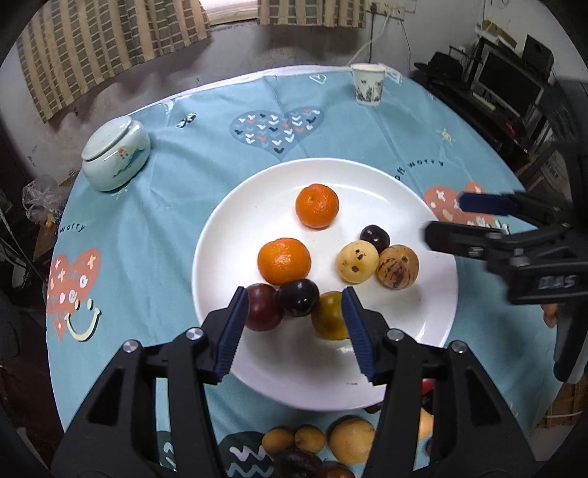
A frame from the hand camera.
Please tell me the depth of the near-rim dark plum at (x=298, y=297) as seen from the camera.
about 15.9 cm
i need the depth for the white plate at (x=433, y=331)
about 16.3 cm
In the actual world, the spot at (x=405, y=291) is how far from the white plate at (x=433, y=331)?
about 5.1 cm
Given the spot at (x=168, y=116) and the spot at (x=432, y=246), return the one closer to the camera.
the spot at (x=432, y=246)
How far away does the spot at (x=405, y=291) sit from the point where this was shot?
about 20.0 cm
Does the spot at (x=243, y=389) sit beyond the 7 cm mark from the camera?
yes
